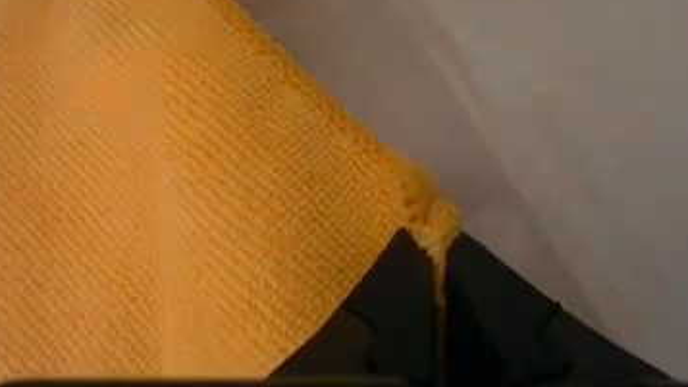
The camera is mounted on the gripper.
| closer: the point at (451,241) or the point at (608,51) | point at (451,241) |
| the point at (22,362) depth value (centimeters) | 13.3 |
| further back: the point at (509,324) or the point at (228,47) | point at (228,47) |
| the point at (270,72) distance to camera (centimeters) | 13.3 |
| the point at (671,54) observed depth (centimeters) | 12.1 |
| est. distance the point at (228,47) to the point at (671,54) (centimeters) | 9.3 |
